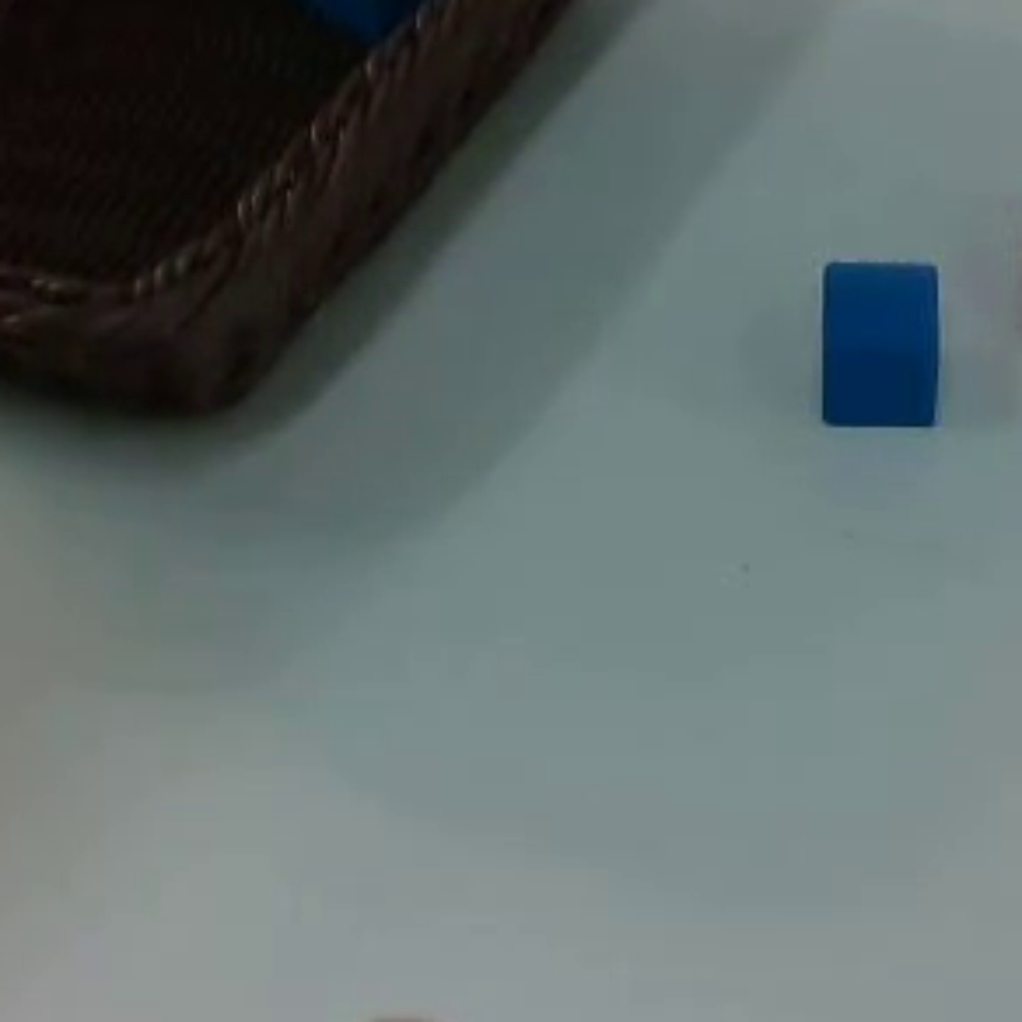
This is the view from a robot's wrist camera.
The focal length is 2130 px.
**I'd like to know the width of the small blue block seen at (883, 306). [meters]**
0.028 m

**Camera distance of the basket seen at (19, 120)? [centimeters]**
62.1 cm

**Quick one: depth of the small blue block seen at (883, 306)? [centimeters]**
52.5 cm

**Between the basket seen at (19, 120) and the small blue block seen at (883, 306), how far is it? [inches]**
10.4 in

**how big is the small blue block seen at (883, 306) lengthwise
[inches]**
1.6 in

